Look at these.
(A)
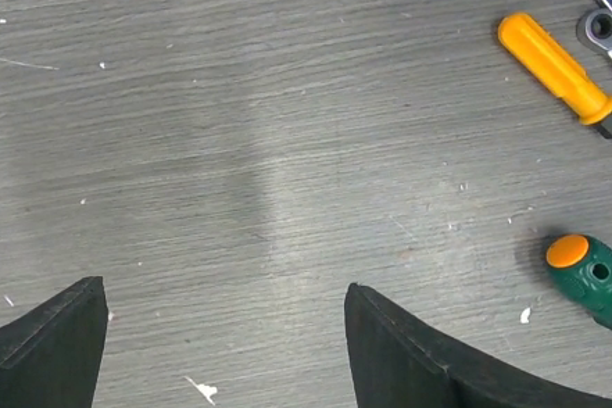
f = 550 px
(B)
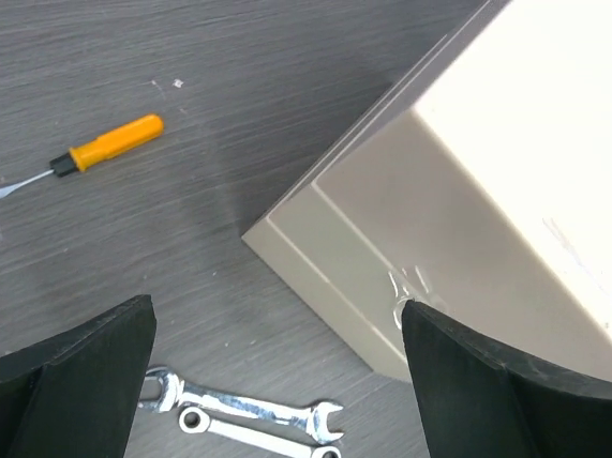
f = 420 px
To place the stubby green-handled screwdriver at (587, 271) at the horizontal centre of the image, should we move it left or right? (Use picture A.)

left

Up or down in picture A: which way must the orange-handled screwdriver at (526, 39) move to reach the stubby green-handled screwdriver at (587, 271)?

down

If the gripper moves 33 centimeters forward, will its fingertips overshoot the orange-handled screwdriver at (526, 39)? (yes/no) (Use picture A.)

yes

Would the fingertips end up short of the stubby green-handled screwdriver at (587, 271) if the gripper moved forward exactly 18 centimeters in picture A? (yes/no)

no

